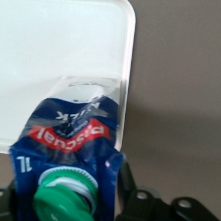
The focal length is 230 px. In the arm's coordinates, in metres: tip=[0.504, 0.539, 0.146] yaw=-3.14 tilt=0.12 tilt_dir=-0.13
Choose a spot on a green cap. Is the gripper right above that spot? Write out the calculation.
Green cap: pixel (64, 207)
Spot straight below the gripper: (77, 174)
Error right in the image ≈ 0.004 m
Error up in the image ≈ 0.011 m, ignoring height (the point only appears below the landing spot because of the viewpoint)
Image right, in the arm's axes = (cos(yaw), sin(yaw)) = (cos(-3.14), sin(-3.14)) = (-1.000, -0.002)
Image up, in the arm's axes = (-sin(yaw), cos(yaw)) = (0.002, -1.000)
Move = error right × image right + error up × image up = 0.004 × (-1.000, -0.002) + 0.011 × (0.002, -1.000) = (-0.004, -0.011) m
Goal = tip + move = (0.504, 0.539) + (-0.004, -0.011) = (0.500, 0.528) m
Length of the move = √((-0.004)² + (-0.011)²) = 0.012 m
Lined up (within 0.02 m)? 0.012 < 0.02, so yes
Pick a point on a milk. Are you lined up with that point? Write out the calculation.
Milk: pixel (68, 137)
Spot straight below the gripper: (77, 174)
Error right in the image ≈ 0.000 m
Error up in the image ≈ 0.035 m
Image right, in the arm's axes = (cos(yaw), sin(yaw)) = (cos(-3.14), sin(-3.14)) = (-1.000, -0.002)
Image up, in the arm's axes = (-sin(yaw), cos(yaw)) = (0.002, -1.000)
Move = error right × image right + error up × image up = 0.000 × (-1.000, -0.002) + 0.035 × (0.002, -1.000) = (0.000, -0.035) m
Goal = tip + move = (0.504, 0.539) + (0.000, -0.035) = (0.504, 0.504) m
Length of the move = √(0.000² + (-0.035)²) = 0.035 m
Lined up (within 0.02 m)? 0.035 ≥ 0.02, so no
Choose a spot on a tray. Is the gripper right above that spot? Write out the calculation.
Tray: pixel (8, 78)
Spot straight below the gripper: (77, 174)
Error right in the image ≈ -0.118 m
Error up in the image ≈ 0.062 m
Image right, in the arm's axes = (cos(yaw), sin(yaw)) = (cos(-3.14), sin(-3.14)) = (-1.000, -0.002)
Image up, in the arm's axes = (-sin(yaw), cos(yaw)) = (0.002, -1.000)
Move = error right × image right + error up × image up = -0.118 × (-1.000, -0.002) + 0.062 × (0.002, -1.000) = (0.118, -0.062) m
Goal = tip + move = (0.504, 0.539) + (0.118, -0.062) = (0.622, 0.477) m
Length of the move = √(0.118² + (-0.062)²) = 0.133 m
Lined up (within 0.02 m)? 0.133 ≥ 0.02, so no
